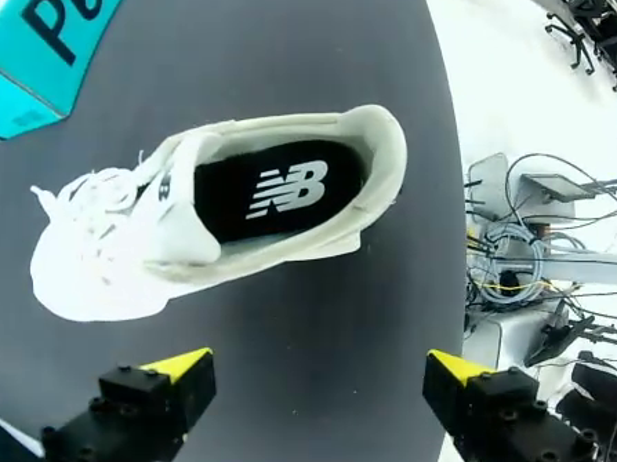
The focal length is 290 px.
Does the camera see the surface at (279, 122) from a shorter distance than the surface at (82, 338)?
Yes.
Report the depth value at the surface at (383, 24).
26.0 cm.
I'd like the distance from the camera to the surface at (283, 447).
21.4 cm.
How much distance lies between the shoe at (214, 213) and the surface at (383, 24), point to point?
27.5 cm.
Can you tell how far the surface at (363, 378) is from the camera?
22.8 cm.
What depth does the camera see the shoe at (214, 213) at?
19.0 cm.
